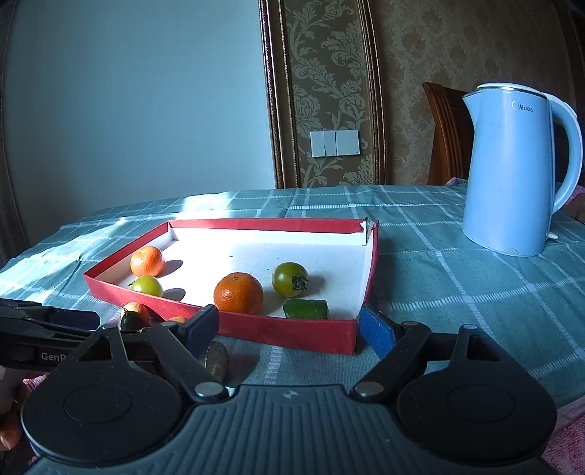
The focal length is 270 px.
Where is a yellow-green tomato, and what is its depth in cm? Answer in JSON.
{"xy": [289, 277], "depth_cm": 24.5}
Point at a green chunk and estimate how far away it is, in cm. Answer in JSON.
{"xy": [303, 309], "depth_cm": 19.4}
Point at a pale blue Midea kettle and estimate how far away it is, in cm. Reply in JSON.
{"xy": [512, 200], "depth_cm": 26.6}
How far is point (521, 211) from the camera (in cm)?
26.1
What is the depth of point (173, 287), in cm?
29.0
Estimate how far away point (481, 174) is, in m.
0.303
